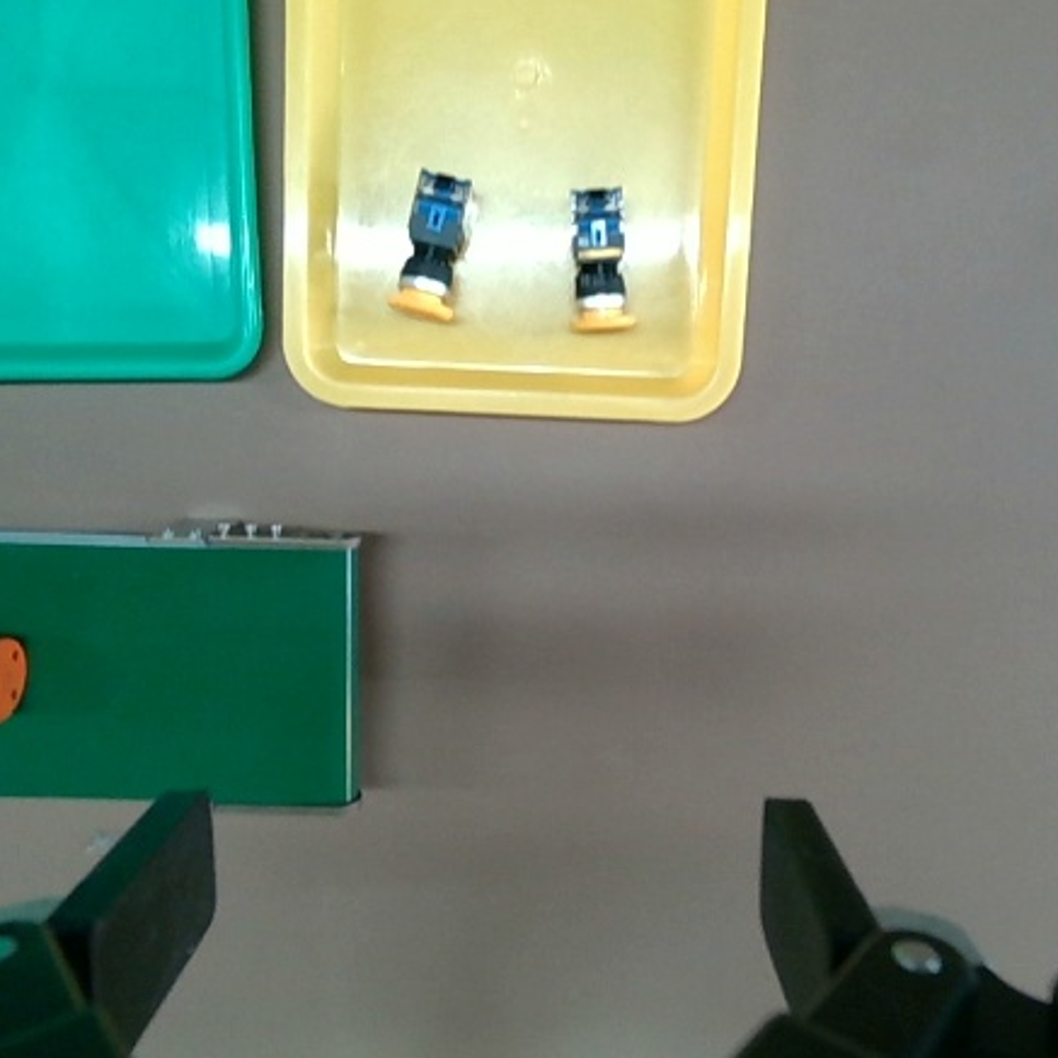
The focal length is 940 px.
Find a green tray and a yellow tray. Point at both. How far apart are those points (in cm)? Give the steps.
Green tray: at (23, 66), depth ~ 54.0 cm
Yellow tray: at (533, 47), depth ~ 54.2 cm
Offset in the image plane ~ 29.7 cm
Depth offset = 54.2 - 54.0 = 0.2 cm
Straight-line distance = sqrt(offset in the image plane**2 + depth offset**2) = sqrt(29.7**2 + 0.2**2) = 29.7 cm
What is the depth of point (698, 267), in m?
0.560
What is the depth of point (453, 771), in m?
0.604
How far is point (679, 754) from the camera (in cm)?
60.5
